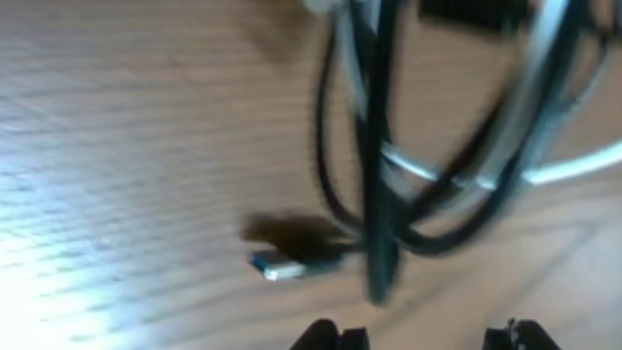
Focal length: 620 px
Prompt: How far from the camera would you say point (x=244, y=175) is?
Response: 0.205 m.

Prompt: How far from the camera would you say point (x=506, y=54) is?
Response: 0.247 m.

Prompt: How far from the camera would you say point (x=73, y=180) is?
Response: 0.181 m.

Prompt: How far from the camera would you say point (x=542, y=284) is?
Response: 0.311 m.

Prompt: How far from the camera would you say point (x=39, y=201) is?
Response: 0.178 m.

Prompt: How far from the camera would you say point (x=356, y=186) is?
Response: 0.229 m.

